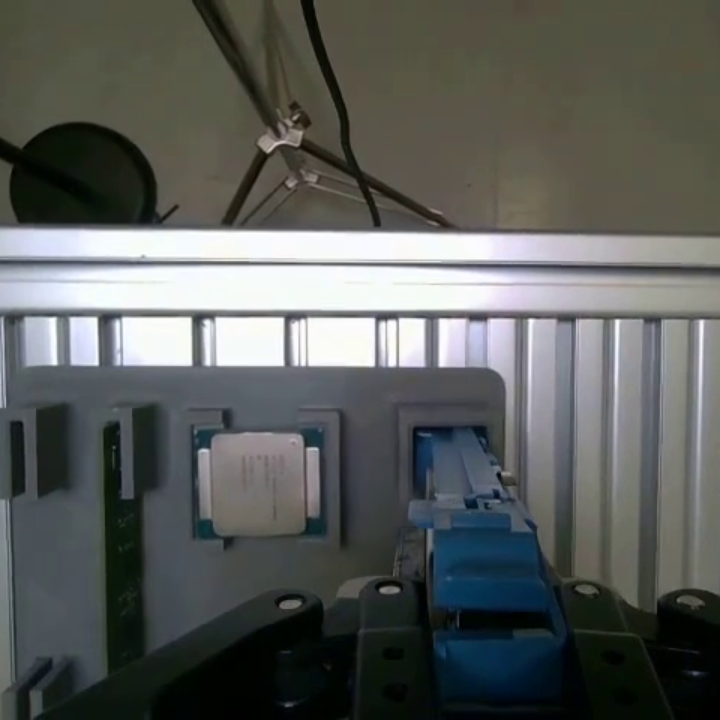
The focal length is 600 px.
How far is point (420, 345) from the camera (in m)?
0.263
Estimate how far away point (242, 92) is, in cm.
103.9
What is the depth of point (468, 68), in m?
1.080
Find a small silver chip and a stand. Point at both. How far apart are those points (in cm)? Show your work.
Small silver chip: pixel (258, 488), depth ≈ 23.8 cm
Stand: pixel (285, 138), depth ≈ 68.3 cm
Gap across the image ≈ 32.5 cm
Depth gap = 68.3 - 23.8 = 44.5 cm
Total distance = sqrt(gap across the image^2 + depth gap^2) = sqrt(32.5^2 + 44.5^2) = 55.1 cm
